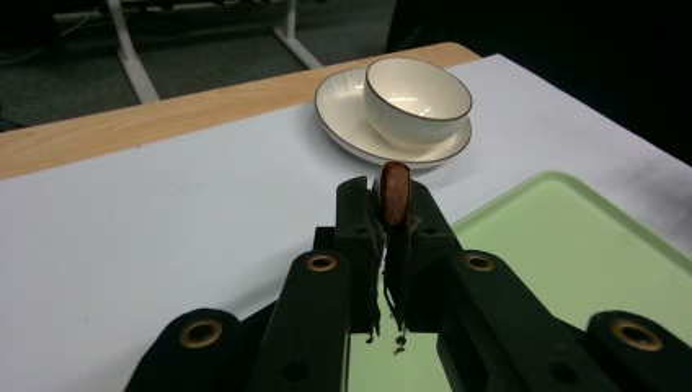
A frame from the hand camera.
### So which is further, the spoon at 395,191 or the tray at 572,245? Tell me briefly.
The tray, I'd say.

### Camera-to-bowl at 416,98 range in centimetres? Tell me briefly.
Maybe 41.0 cm.

